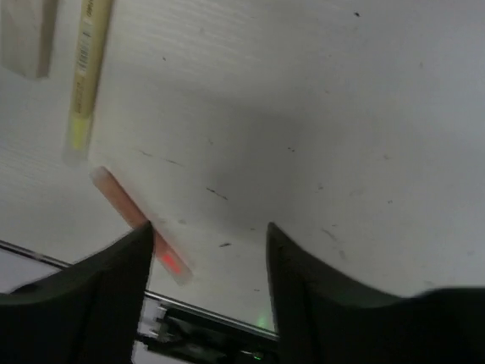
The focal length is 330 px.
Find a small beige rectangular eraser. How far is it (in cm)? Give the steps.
Pixel: (29, 3)
Edge pixels: (1, 30), (53, 31)
Apparent size = sqrt((53 - 1)^2 + (31 - 30)^2) = 52 px
Actual size: about 2.4 cm
Depth = focal length * actual size / apparent size = 330 * 2.4 / 52 = 15.2 cm
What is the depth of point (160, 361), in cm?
40.8
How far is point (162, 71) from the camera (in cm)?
17.2
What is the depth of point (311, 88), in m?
0.16
